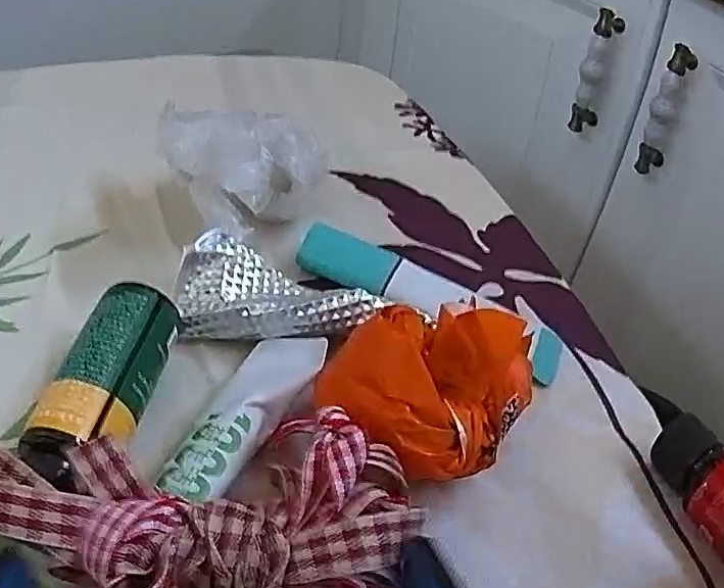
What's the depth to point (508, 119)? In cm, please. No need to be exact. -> 63 cm.
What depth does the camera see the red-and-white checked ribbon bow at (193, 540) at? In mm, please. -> 99 mm.
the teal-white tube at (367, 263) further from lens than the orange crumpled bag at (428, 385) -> Yes.
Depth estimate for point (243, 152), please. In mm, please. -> 197 mm.
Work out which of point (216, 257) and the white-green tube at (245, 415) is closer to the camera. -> The white-green tube at (245, 415).
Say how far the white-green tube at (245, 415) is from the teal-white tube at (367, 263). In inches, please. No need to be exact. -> 3 in.
